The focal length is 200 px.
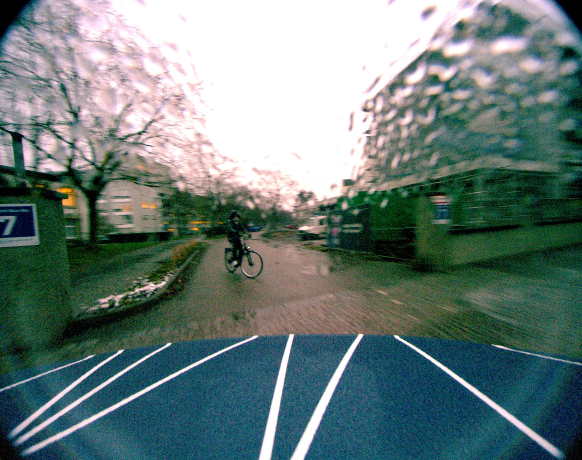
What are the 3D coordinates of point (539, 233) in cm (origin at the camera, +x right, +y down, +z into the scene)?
(821, 5, 678)

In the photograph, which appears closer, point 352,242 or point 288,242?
point 352,242

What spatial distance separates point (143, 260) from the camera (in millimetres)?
9707

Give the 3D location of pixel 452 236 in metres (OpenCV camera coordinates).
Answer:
(4.05, 0.11, 5.17)

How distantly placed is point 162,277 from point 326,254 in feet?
21.7

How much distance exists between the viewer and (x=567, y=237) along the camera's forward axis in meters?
7.48

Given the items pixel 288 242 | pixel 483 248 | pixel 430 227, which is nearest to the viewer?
pixel 430 227

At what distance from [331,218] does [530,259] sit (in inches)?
263

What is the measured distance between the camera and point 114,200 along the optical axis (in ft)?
160

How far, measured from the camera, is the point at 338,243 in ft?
30.4

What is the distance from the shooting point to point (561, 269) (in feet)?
16.9

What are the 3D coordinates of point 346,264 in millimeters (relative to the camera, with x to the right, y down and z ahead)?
(1912, 1125, 7240)

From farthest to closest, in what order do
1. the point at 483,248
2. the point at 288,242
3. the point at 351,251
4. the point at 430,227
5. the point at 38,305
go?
the point at 288,242 → the point at 351,251 → the point at 483,248 → the point at 430,227 → the point at 38,305

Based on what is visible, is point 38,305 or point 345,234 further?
point 345,234

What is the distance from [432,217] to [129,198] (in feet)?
200

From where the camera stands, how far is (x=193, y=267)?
794cm

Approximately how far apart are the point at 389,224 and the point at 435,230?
3.17 metres

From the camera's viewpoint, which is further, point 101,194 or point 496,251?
point 101,194

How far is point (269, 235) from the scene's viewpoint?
1074 inches

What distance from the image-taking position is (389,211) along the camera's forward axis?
9.79m

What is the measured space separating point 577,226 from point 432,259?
311 inches

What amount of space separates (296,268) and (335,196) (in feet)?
99.6

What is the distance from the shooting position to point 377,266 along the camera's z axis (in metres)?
6.54
